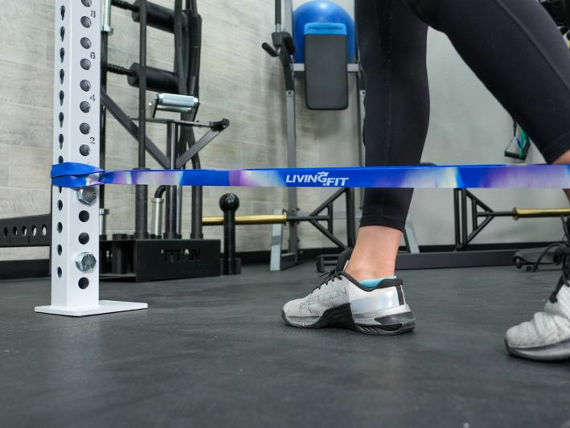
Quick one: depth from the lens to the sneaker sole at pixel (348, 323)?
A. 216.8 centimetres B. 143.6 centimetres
B.
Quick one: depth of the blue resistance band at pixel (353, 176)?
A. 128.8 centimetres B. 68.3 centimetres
A.
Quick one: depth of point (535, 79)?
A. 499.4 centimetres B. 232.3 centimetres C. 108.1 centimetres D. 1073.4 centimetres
C.
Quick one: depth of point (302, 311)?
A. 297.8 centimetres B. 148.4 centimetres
B.
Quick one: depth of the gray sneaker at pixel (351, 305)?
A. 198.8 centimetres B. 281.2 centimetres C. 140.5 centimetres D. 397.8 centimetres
C.
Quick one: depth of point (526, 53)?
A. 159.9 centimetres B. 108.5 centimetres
B.
